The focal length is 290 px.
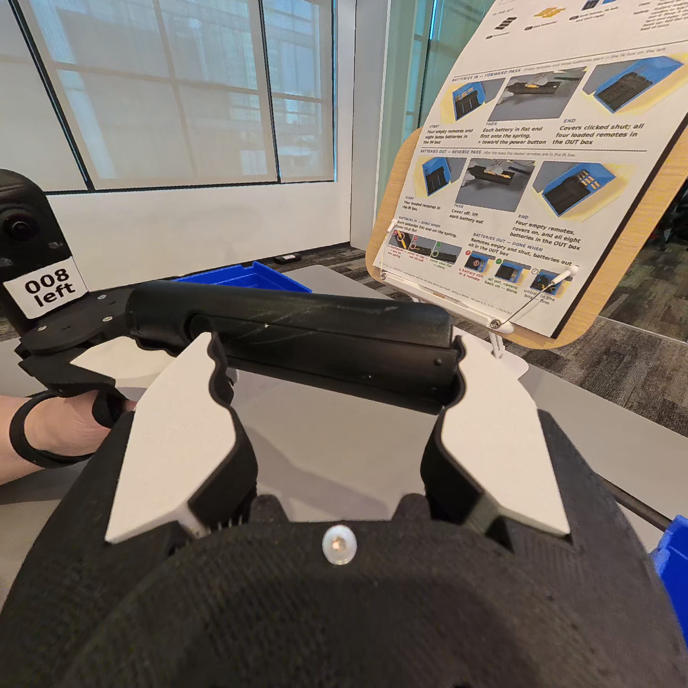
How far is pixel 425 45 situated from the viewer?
10.917ft

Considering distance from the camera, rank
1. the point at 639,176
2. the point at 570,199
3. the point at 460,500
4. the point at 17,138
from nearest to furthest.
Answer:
the point at 460,500 → the point at 639,176 → the point at 570,199 → the point at 17,138

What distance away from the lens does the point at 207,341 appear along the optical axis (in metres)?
0.114

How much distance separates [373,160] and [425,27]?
170.4 centimetres

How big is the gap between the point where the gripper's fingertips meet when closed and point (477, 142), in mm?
382

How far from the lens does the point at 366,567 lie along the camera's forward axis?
4.7 centimetres

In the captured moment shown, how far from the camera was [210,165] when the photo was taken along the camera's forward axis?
8.318ft

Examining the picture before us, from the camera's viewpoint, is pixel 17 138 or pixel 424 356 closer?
pixel 424 356

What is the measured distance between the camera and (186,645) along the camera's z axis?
0.040 m

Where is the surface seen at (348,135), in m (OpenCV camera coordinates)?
(0.049, -2.273, 3.149)

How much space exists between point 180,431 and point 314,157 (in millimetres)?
3616

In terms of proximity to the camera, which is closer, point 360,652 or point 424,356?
point 360,652

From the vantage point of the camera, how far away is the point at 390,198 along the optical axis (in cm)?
47.8

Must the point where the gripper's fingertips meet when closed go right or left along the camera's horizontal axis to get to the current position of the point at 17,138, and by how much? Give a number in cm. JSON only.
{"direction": "left", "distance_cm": 207.6}

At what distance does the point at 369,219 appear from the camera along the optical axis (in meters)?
3.409

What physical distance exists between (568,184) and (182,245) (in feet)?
9.627

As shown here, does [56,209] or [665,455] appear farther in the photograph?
[56,209]

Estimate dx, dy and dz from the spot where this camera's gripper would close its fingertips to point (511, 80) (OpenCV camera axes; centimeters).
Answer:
(20.7, -31.6, 20.8)

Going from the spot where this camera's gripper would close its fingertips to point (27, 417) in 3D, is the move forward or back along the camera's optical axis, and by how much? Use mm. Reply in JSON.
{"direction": "forward", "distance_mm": 69}

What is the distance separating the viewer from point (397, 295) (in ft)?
8.144

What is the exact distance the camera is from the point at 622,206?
0.277m

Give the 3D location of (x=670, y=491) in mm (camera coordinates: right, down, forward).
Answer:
(363, 164, 321)

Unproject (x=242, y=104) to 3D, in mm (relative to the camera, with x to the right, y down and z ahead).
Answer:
(-882, -2076, 2497)

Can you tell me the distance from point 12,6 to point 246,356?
3049 millimetres

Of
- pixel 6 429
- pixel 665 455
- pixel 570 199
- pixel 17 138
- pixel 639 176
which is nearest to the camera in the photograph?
pixel 6 429

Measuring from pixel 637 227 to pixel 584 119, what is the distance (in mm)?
128

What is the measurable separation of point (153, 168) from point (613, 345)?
3.591 m
